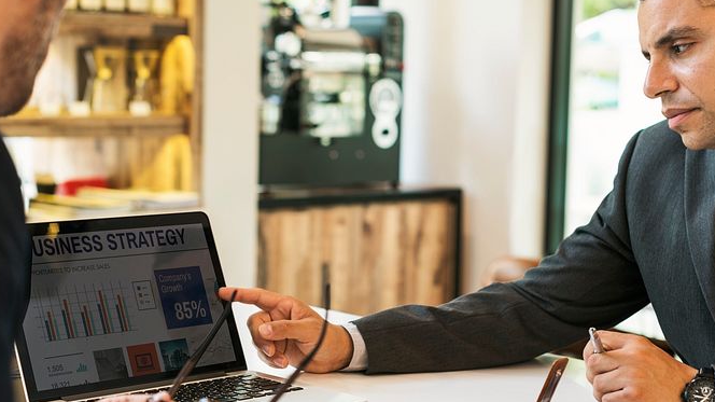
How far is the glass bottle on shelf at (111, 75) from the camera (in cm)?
432.8
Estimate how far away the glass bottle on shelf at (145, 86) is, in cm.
439.1
